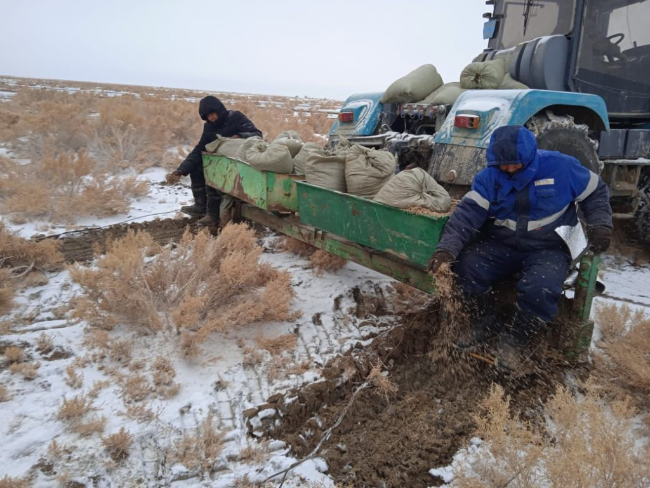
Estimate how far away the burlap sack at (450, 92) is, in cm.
472.7
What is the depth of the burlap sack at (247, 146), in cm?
490.2
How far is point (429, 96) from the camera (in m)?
4.95
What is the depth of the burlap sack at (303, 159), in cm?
438.3
